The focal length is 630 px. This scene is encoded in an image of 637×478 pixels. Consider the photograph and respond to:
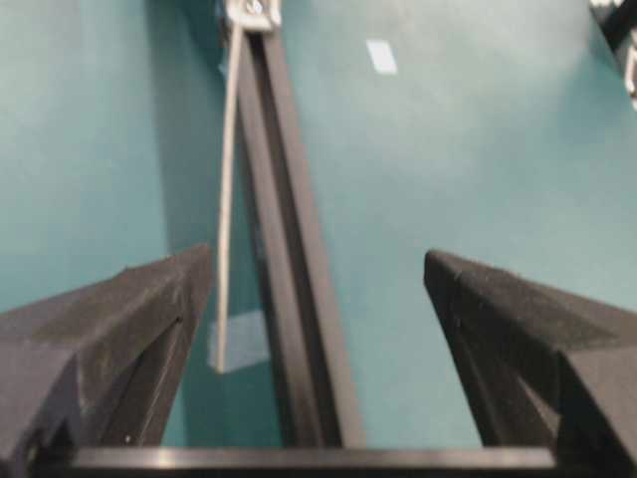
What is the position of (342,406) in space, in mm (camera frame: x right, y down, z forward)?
(10, 48, 178)

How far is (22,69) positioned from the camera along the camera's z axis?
0.252m

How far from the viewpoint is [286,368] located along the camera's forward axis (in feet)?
0.599

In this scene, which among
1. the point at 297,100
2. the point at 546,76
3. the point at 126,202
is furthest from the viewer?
the point at 546,76

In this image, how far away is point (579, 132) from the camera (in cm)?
30.6

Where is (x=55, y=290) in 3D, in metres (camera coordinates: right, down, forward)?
(-0.085, 0.019, 0.212)

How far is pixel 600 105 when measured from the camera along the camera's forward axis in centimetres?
32.0

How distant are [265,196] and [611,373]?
0.134 metres

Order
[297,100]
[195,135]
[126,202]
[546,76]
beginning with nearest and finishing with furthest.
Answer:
[126,202]
[195,135]
[297,100]
[546,76]

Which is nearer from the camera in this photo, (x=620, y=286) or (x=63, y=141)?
(x=63, y=141)

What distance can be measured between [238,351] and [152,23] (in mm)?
153

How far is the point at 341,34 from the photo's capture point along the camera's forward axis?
0.996ft

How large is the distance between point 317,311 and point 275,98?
3.27 inches

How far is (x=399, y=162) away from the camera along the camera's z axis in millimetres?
273

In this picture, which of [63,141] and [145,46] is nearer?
[63,141]

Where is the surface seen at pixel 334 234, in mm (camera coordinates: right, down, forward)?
(11, 0, 248)

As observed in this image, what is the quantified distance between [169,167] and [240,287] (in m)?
0.056

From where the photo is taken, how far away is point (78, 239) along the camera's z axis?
22.3 centimetres

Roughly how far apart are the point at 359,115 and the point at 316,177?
4.2 cm

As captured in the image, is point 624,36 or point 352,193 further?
point 624,36

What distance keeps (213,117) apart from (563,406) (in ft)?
0.662

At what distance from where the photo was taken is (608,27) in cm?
34.5

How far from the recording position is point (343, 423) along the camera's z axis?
0.176 metres
